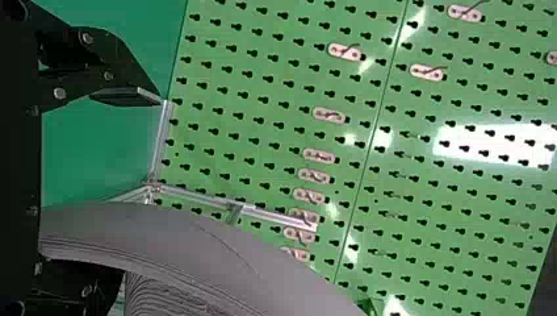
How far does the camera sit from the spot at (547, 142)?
70.4 cm

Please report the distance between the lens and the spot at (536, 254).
73.7 cm

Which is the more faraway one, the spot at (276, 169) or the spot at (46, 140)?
the spot at (276, 169)

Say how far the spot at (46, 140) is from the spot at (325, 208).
58.0 cm

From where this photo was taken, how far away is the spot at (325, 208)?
73.2 cm

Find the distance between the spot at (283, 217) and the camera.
71.3 cm

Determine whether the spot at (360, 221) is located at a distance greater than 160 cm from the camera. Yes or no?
no

